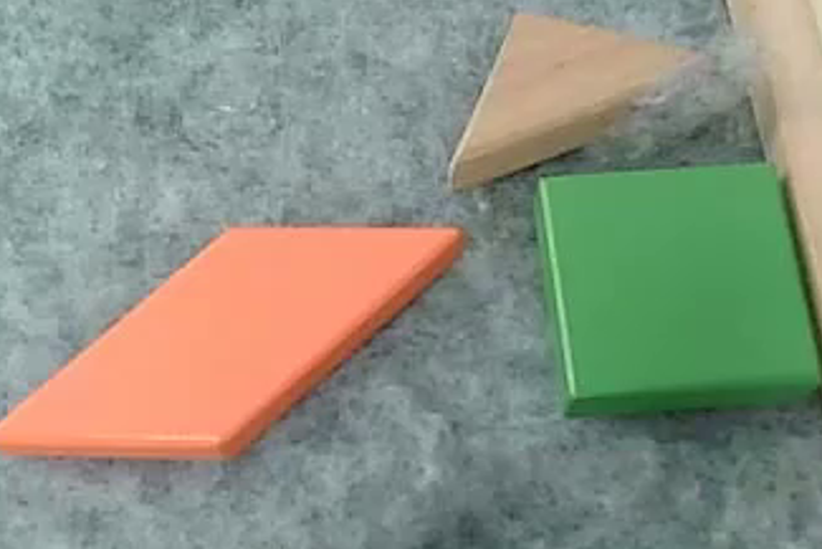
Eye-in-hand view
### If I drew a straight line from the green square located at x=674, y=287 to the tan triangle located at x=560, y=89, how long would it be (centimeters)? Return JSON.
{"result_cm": 4}

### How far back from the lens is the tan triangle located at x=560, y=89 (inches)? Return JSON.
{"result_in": 7}

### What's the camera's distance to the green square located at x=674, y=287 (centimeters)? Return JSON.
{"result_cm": 15}

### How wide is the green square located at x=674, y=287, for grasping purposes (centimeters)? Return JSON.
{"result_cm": 3}

